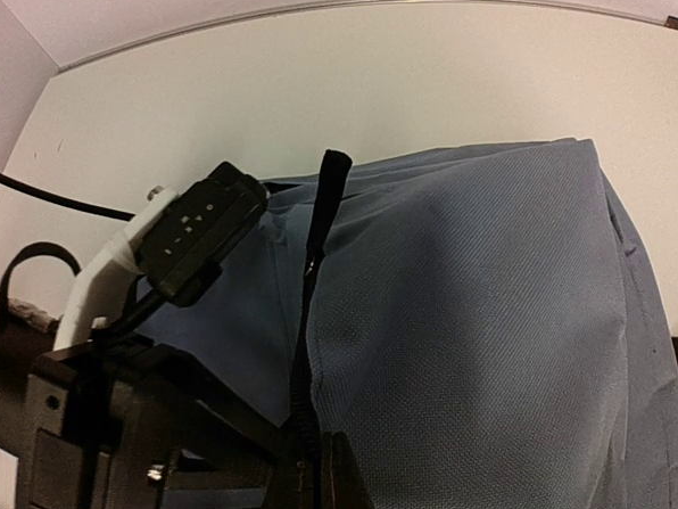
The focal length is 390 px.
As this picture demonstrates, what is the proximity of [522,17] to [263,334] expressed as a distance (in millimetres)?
495

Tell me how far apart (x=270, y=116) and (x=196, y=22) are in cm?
31.2

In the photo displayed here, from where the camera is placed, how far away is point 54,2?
456 mm

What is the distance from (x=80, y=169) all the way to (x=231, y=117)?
0.229m

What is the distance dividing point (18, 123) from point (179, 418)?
2.458 feet

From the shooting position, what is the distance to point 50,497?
0.243ft

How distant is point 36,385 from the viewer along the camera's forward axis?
7.6 cm

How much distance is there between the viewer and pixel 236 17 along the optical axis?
505 mm

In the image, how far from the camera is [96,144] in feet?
1.478

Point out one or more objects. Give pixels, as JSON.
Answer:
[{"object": "blue fabric", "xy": [481, 317]}]

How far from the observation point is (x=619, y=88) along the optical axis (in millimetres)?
353

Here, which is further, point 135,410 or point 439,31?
point 439,31

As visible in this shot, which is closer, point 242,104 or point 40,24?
point 242,104

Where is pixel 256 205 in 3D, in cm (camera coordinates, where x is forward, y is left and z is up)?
(13.5, 2.9, 1.7)

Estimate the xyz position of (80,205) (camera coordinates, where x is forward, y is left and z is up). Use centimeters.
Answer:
(40.7, 31.7, 5.9)

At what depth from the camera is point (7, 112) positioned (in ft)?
1.630

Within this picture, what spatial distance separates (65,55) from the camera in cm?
57.6

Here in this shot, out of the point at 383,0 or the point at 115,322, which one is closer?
the point at 115,322
